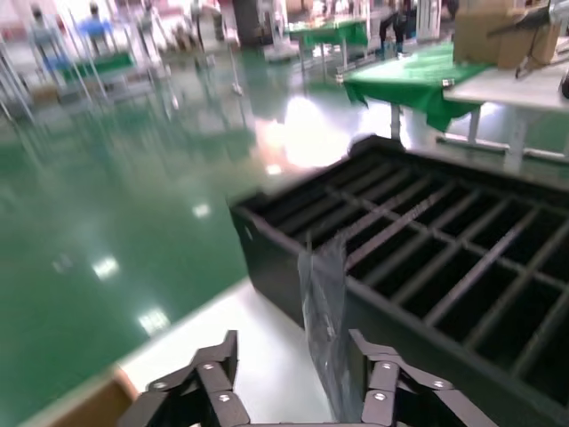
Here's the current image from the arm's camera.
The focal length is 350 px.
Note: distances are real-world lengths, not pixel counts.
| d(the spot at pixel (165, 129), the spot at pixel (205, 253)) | 2.49 metres |
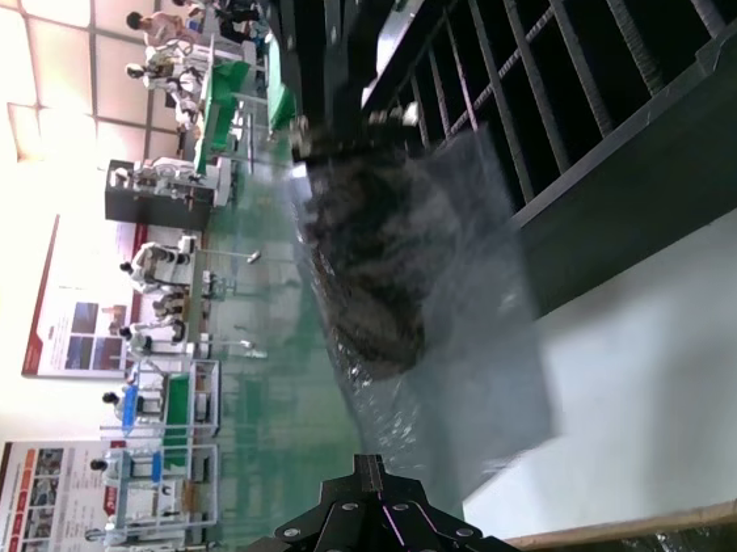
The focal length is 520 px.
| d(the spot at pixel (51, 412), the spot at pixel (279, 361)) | 3.94 metres |
